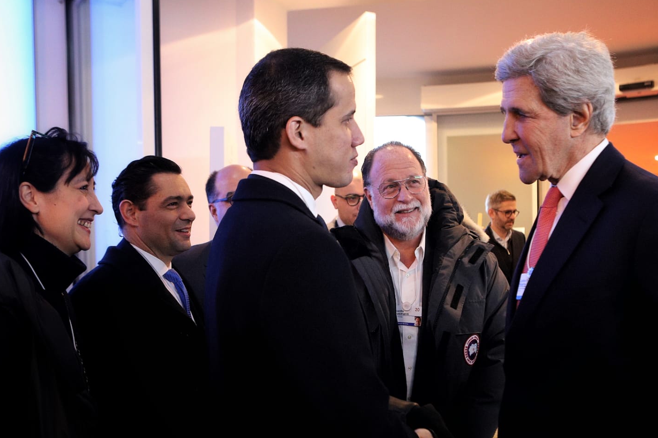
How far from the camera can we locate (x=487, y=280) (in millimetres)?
2254

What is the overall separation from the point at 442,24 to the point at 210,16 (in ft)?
12.2

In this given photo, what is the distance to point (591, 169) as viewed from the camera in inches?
54.4

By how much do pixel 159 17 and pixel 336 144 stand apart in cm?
286

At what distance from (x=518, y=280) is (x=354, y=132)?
61 centimetres

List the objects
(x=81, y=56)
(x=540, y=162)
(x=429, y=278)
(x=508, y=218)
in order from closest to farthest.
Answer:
(x=540, y=162), (x=429, y=278), (x=81, y=56), (x=508, y=218)

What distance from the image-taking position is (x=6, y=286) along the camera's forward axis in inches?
57.3

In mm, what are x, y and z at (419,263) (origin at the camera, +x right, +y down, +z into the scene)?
(366, 178, 2369)

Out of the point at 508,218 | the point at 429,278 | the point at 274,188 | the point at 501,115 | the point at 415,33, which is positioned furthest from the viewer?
the point at 501,115

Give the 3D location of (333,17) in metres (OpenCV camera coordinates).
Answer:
(0.05, -2.33, 6.82)

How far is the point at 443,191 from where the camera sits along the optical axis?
8.30 feet

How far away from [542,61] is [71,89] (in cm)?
389

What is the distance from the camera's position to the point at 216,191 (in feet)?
11.5

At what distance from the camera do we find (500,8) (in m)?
6.74

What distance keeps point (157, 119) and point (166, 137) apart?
674 mm

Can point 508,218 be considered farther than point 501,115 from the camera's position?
No

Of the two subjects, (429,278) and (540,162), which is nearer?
(540,162)

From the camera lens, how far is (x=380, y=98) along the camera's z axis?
10.1 metres

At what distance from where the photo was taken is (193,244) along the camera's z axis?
14.9ft

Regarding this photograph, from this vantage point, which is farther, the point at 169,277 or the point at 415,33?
the point at 415,33

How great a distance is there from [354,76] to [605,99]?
3.69 meters

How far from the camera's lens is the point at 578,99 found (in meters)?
1.41

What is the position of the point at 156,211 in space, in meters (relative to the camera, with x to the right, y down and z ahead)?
(-0.72, -0.03, 2.47)
